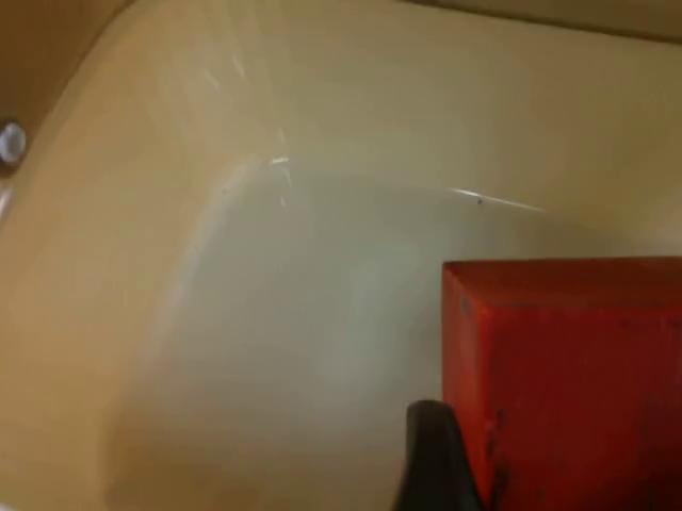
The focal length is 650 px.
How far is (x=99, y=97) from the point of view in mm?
275

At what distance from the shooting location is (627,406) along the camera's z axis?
0.289 feet

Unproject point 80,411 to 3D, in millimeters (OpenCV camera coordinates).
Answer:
(-122, 65, 307)

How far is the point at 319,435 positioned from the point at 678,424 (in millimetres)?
241

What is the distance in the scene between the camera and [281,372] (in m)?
0.330

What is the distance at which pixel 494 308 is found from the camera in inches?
3.57

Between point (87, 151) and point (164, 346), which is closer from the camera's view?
point (87, 151)

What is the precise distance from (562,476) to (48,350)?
250 millimetres

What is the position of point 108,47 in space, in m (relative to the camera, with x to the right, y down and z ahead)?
(-0.093, -0.092, 0.264)

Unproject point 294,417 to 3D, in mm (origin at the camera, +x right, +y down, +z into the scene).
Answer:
(-22, 71, 319)

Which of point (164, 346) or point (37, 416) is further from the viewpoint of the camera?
point (164, 346)

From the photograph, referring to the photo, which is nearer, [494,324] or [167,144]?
[494,324]

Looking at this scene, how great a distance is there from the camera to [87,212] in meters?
0.284

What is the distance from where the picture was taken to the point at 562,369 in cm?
8.9

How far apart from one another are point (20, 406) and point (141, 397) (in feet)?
0.206

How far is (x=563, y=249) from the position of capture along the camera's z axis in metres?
0.348

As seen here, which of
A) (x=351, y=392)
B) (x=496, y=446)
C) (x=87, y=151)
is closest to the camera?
(x=496, y=446)

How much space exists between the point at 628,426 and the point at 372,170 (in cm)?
30.3

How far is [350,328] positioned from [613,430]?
0.252m

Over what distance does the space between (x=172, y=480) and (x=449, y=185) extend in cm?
21.4

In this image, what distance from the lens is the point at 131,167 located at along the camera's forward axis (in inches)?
11.96

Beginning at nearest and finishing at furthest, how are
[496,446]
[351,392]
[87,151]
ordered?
[496,446] < [87,151] < [351,392]

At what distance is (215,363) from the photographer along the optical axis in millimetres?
335
